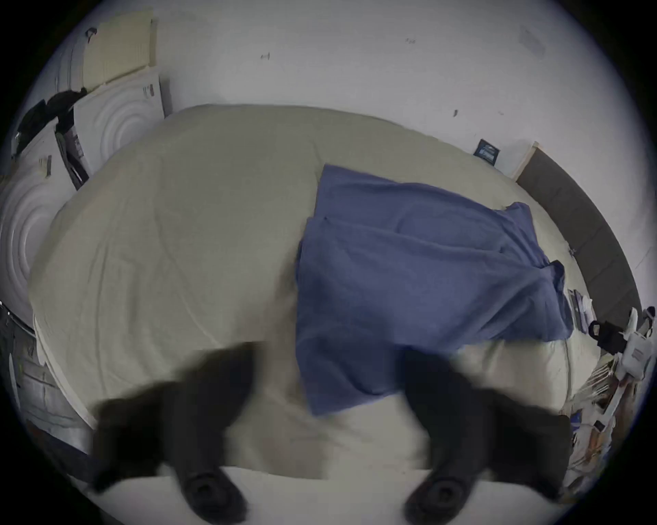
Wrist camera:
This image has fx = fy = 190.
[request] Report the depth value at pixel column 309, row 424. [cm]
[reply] 12.1 centimeters
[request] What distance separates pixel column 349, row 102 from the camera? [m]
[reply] 0.714 meters
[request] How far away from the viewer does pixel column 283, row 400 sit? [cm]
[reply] 12.8 centimeters
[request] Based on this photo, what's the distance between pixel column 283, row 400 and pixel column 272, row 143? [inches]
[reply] 17.8 inches
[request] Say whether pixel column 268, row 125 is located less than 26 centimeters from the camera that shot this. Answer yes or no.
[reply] no
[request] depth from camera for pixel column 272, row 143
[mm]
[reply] 364 millimeters
